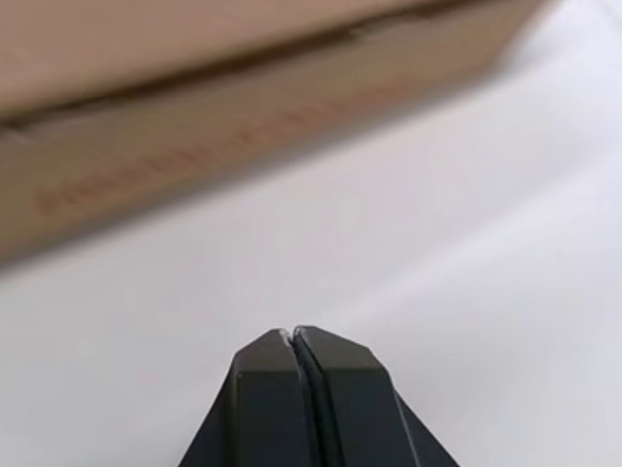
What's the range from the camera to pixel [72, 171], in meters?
That's 0.119 meters.
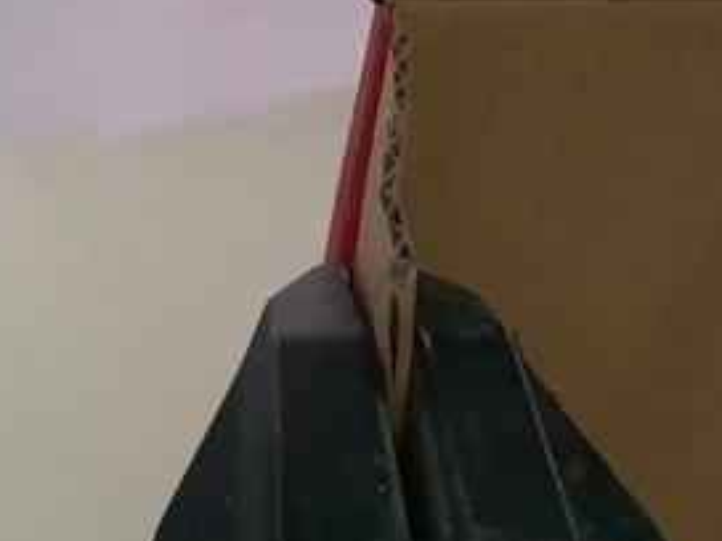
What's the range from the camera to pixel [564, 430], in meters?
That's 0.072 meters.
